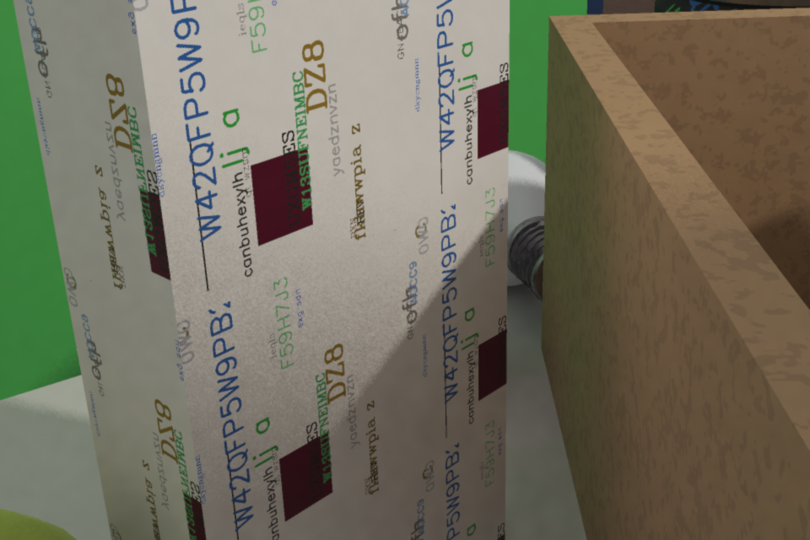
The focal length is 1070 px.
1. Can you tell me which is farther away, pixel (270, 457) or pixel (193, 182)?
Pixel (270, 457)
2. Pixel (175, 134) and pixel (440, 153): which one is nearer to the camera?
Pixel (175, 134)
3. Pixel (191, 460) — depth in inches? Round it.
Around 8 inches
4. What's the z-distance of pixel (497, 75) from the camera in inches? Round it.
Around 9 inches
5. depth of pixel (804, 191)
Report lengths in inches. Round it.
Around 14 inches
